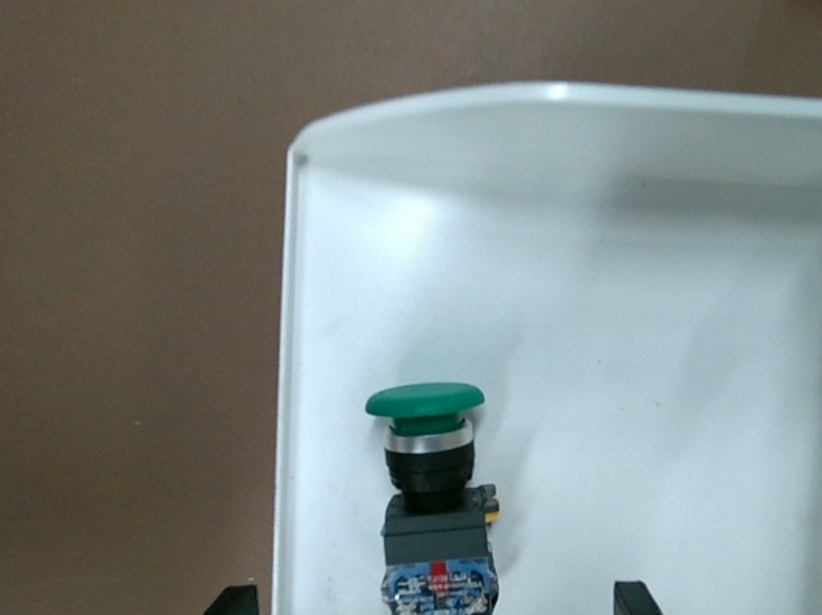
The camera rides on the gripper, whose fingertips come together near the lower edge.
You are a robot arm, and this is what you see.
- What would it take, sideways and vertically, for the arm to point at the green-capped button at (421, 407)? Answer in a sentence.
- It needs 0.5 cm left and 4.7 cm up.
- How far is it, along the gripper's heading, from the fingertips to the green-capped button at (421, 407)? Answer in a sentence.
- I'd say 2.6 cm.
